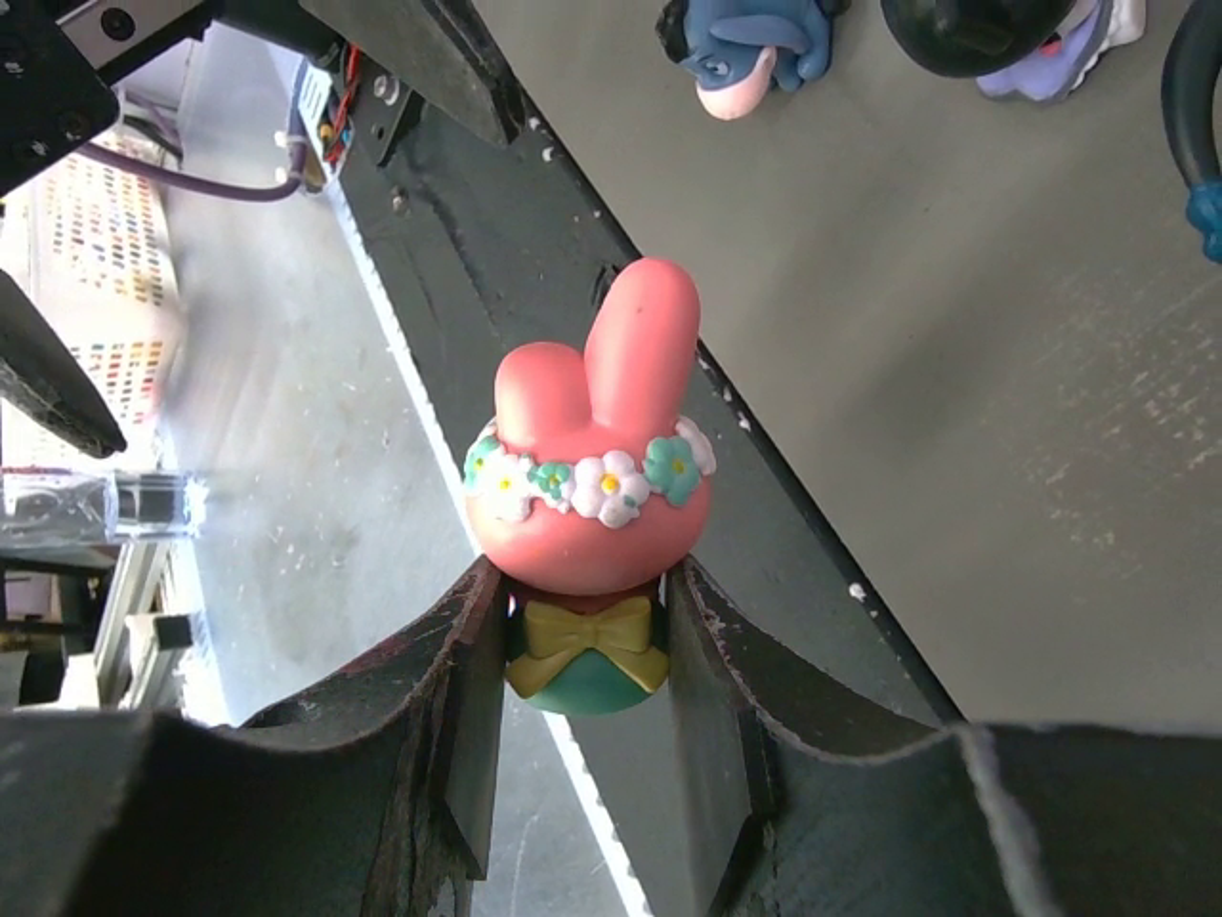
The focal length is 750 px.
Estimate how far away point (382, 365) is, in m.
0.355
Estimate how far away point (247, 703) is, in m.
0.496
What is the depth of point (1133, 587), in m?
0.137
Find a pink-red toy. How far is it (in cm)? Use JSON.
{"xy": [587, 472], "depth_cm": 11.6}
